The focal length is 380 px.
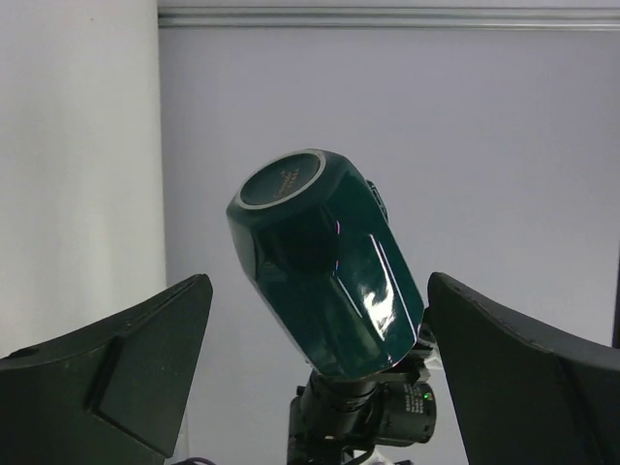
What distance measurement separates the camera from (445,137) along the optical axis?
2.498 feet

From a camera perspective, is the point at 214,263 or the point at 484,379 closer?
the point at 484,379

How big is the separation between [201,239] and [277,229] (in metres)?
0.668

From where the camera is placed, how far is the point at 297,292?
0.555ft

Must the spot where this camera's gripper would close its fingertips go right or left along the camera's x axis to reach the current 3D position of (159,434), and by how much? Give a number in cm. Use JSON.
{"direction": "left", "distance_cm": 4.4}

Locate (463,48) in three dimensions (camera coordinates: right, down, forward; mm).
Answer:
(293, -363, 740)

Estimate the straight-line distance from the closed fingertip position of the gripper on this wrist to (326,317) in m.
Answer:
0.032

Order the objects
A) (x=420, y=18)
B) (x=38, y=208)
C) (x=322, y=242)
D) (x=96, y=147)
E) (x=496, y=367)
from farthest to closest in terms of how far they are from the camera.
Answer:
(x=420, y=18), (x=96, y=147), (x=38, y=208), (x=322, y=242), (x=496, y=367)

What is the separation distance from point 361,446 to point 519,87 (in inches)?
28.51

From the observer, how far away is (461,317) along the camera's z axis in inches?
4.43

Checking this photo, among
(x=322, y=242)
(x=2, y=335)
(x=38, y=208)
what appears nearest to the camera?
(x=322, y=242)

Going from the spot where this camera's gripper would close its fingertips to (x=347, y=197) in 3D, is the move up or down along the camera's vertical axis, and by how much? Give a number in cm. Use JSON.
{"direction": "up", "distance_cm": 3.5}

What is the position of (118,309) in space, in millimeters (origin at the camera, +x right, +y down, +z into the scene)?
(-294, 115, 563)

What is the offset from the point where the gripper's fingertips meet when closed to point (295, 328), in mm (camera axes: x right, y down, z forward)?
(-10, 27, 34)

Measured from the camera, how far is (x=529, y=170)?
76.7 centimetres

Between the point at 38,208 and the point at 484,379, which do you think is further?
the point at 38,208

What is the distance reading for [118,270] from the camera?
0.562 metres

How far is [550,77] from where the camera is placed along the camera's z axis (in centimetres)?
74.4

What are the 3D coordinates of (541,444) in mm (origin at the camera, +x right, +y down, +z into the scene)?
(44, 41, 73)

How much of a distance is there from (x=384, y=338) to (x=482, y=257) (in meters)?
0.683

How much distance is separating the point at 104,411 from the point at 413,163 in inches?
29.68

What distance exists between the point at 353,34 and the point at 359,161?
247 mm

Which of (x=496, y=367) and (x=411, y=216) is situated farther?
(x=411, y=216)

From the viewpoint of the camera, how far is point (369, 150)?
767 millimetres

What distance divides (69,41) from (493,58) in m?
0.720

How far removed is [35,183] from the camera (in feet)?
1.297

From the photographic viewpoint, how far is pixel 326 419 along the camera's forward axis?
0.338 metres
